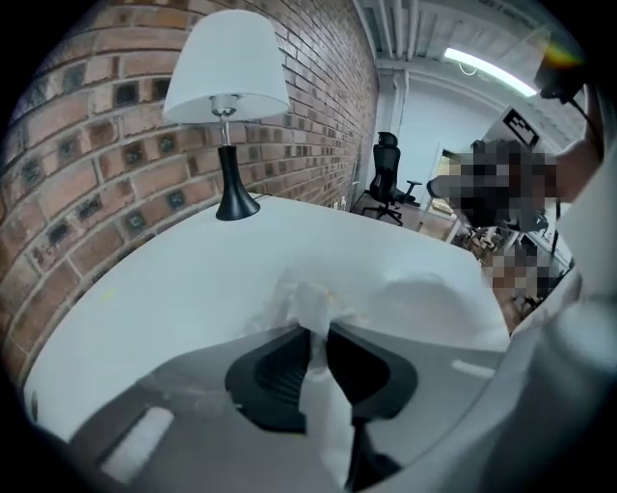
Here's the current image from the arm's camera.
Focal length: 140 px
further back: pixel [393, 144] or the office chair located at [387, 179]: The office chair located at [387, 179]
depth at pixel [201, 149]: 9.5 inches
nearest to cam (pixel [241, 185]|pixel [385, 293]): Pixel [385, 293]
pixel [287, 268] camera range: 6.6 inches
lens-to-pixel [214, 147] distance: 10.5 inches
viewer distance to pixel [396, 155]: 50.3 inches
